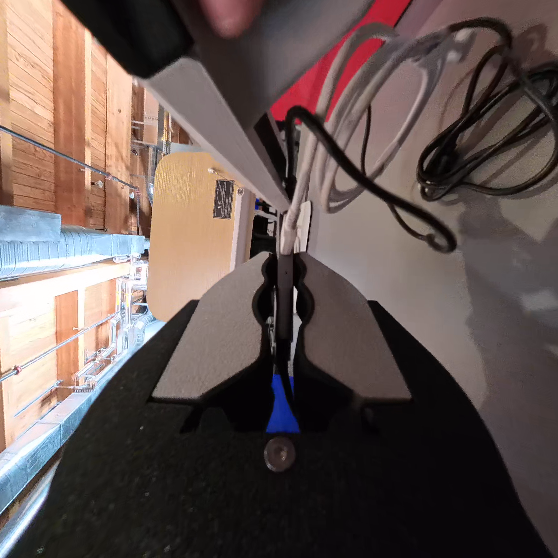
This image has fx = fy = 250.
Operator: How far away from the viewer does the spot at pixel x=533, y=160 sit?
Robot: 10 cm
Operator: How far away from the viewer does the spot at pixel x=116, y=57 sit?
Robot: 5 cm
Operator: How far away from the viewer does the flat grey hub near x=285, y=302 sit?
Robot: 10 cm
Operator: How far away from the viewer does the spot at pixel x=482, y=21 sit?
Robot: 12 cm
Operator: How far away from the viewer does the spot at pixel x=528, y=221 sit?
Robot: 10 cm
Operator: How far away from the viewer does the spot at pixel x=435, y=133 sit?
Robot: 16 cm
